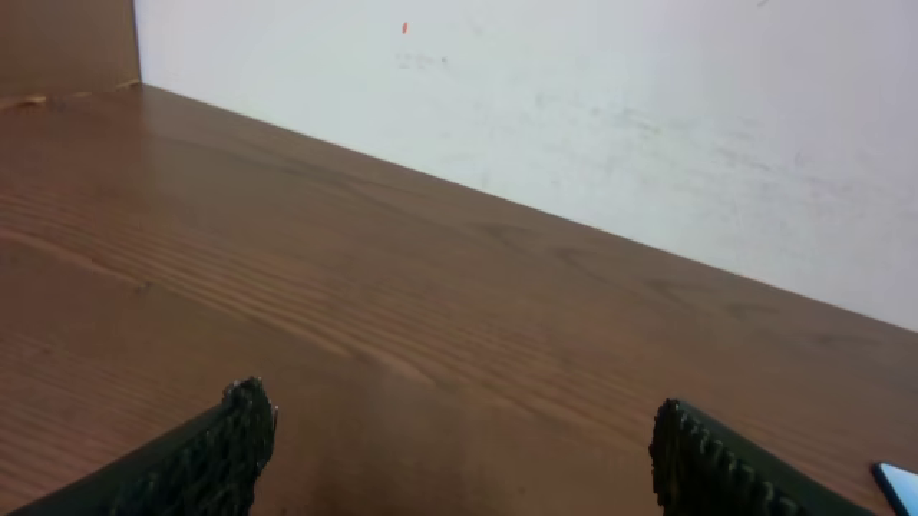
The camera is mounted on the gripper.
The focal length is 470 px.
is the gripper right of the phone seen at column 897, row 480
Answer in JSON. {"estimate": false}
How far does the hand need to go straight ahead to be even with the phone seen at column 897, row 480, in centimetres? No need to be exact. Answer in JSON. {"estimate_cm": 17}
